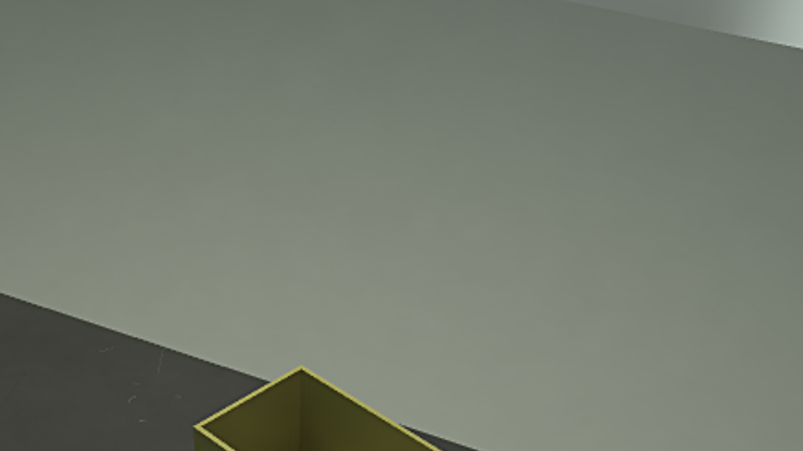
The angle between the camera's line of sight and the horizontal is 29 deg.
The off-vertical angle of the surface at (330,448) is 0 deg.
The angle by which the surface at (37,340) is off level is 0 deg.
